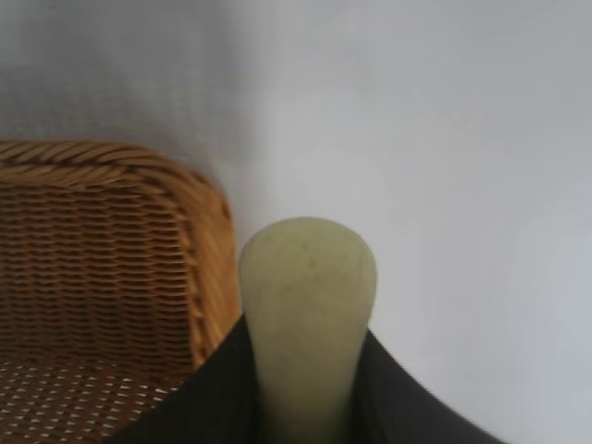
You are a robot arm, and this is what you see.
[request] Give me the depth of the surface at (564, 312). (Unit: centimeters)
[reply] About 25.7 cm from the camera.
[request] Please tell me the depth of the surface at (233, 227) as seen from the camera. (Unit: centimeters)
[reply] I'd estimate 27.4 cm.
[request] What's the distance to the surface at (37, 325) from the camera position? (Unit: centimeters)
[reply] 32.1 cm or so.
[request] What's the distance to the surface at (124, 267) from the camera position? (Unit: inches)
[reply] 11.6 in or so.
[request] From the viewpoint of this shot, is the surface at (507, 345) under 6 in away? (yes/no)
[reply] No.
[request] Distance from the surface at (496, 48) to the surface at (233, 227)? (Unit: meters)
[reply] About 0.166 m apart.
